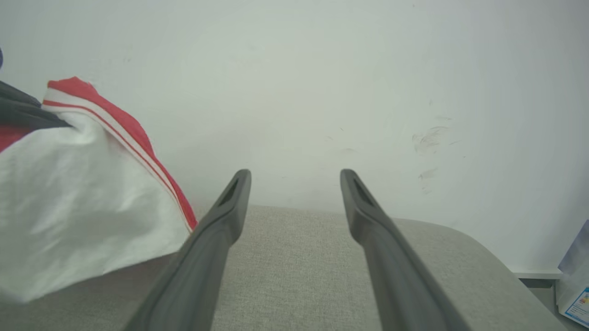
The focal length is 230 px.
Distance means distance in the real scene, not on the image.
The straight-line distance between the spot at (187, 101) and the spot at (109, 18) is 25 centimetres.
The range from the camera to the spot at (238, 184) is 10 centimetres.
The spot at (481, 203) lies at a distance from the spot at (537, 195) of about 15 centimetres.
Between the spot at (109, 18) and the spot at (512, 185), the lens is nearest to the spot at (109, 18).
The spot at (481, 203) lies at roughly 59 centimetres from the camera.
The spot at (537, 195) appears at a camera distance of 57 centimetres.
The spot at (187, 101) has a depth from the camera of 54 centimetres.
